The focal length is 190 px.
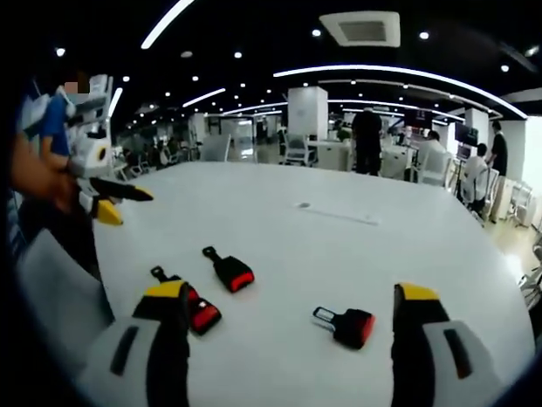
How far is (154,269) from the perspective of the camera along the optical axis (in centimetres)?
32.5

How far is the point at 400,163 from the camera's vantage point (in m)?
2.526

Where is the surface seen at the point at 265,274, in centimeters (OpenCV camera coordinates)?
(-1.1, 13.1, 32.3)

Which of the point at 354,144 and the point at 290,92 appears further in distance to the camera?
the point at 290,92

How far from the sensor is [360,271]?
0.303 m

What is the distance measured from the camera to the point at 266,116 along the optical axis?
5734mm

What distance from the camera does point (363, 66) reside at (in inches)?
114.63

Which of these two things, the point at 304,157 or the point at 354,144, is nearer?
the point at 354,144

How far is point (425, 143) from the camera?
5.861 ft

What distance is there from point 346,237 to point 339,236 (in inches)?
0.72

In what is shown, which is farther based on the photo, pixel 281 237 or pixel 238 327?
pixel 281 237

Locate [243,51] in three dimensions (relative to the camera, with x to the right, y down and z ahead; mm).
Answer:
(-676, -3314, 2998)

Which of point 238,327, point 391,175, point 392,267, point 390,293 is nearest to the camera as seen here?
point 238,327

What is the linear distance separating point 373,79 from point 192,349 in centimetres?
590.9

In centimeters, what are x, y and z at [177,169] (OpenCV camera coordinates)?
(-89.9, -33.1, 159.1)

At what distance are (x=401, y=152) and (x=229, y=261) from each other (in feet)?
10.879

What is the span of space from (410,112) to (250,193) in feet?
11.766

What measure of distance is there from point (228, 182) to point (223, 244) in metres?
0.570

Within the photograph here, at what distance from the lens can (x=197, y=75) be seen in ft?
12.613

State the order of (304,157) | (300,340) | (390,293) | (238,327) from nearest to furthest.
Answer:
(300,340)
(238,327)
(390,293)
(304,157)

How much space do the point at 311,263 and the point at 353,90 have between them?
6.499 metres

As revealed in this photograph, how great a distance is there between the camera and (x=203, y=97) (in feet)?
17.151

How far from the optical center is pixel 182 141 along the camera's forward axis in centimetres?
565.7
